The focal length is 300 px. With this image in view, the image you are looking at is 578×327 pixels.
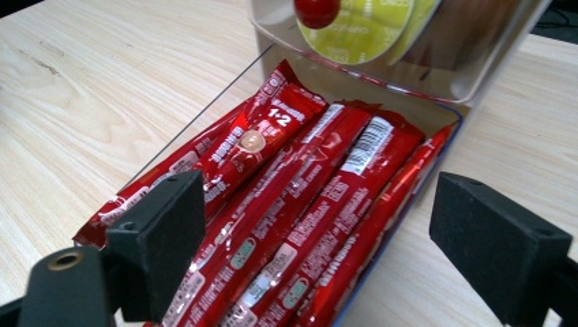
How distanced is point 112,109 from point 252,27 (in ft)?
0.608

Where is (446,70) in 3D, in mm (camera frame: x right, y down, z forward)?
(63, -37, 117)

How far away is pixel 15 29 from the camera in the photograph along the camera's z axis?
399 millimetres

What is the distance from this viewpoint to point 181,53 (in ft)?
1.106

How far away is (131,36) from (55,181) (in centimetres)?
21.6

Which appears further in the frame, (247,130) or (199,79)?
(199,79)

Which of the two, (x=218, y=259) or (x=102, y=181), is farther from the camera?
(x=102, y=181)

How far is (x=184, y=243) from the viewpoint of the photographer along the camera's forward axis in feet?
0.258

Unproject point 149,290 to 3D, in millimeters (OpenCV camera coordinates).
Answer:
(-30, 27, 63)

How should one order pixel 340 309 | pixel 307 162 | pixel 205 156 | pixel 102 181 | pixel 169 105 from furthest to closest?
pixel 169 105
pixel 102 181
pixel 205 156
pixel 307 162
pixel 340 309

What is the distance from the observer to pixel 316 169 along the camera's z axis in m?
0.138

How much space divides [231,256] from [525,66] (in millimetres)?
335

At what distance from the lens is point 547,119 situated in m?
0.248

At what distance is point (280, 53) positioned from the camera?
0.181 meters

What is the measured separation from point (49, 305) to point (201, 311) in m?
0.076

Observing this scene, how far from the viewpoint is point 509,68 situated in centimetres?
28.8

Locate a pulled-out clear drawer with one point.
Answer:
(438, 145)

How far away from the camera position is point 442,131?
0.136 meters
